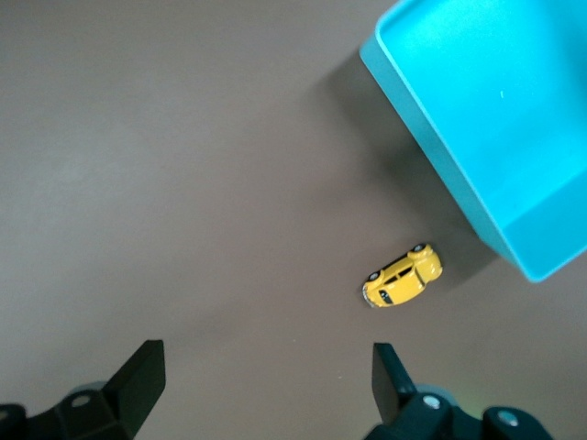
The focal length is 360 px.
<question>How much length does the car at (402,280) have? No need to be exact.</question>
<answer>I make the car at (402,280) about 11 cm.</answer>
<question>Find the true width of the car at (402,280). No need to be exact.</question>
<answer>That'd be about 5 cm.</answer>
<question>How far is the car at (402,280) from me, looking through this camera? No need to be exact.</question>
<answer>The car at (402,280) sits about 45 cm away.</answer>
